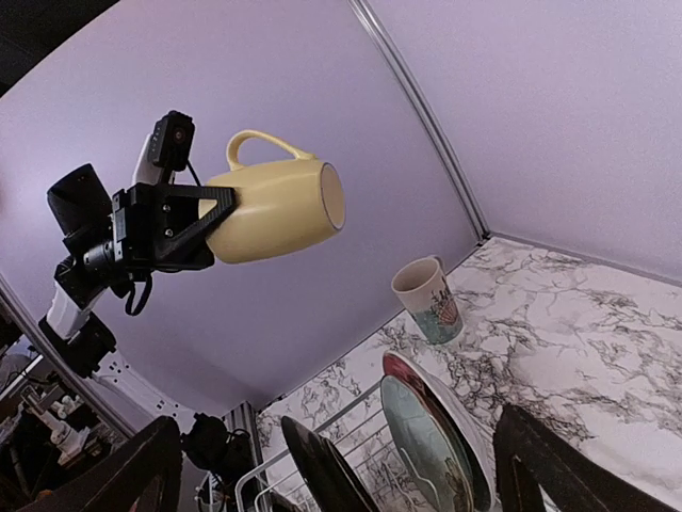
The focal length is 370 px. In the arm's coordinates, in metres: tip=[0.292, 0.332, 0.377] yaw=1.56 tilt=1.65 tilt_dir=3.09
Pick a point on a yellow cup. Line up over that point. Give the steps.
Yellow cup: at (290, 200)
Where the gripper would land: below the image
Error right in the image ~ -0.013 m
Error up in the image ~ 0.179 m
Image right, in the arm's axes = (cos(yaw), sin(yaw)) = (cos(1.56), sin(1.56)) = (0.011, 1.000)
Image up, in the arm's axes = (-sin(yaw), cos(yaw)) = (-1.000, 0.011)
Move = error right * image right + error up * image up = -0.013 * (0.011, 1.000) + 0.179 * (-1.000, 0.011) = (-0.179, -0.011) m
New position = tip + move = (0.292, 0.332) + (-0.179, -0.011) = (0.113, 0.321) m
Distance to move = sqrt((-0.179)**2 + (-0.011)**2) = 0.179 m
Lined up already (within 0.02 m)? 0.179 >= 0.02, so no
